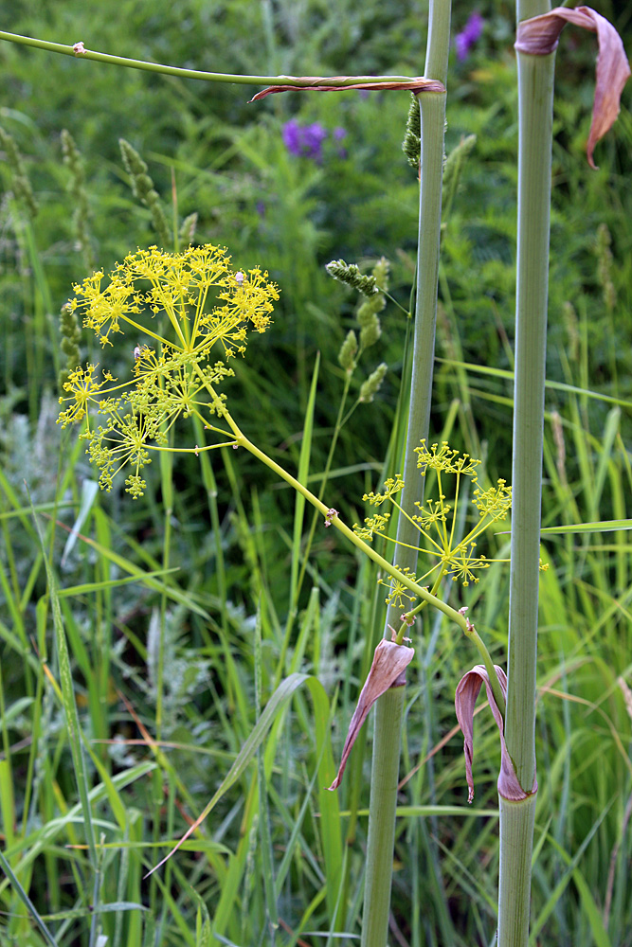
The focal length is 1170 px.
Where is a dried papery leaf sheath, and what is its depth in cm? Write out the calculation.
Location: (364, 85)
Opposite edges: (252, 97), (442, 83)
Size in pixels = √((442 − 252)² + (97 − 83)²) = 191 px
Real size ≈ 8.8 cm
Depth = focal length × real size ÷ size in pixels = 1170 × 8.8 ÷ 191 = 53.9 cm
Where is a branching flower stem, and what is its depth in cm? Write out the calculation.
Location: (356, 539)
Opposite edges: (197, 368), (501, 695)
Size in pixels = √((501 − 197)² + (695 − 368)²) = 446 px
Real size ≈ 20.3 cm
Depth = focal length × real size ÷ size in pixels = 1170 × 20.3 ÷ 446 = 53.3 cm
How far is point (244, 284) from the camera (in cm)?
55.0
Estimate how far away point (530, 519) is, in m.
0.525
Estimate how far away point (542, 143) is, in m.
0.501
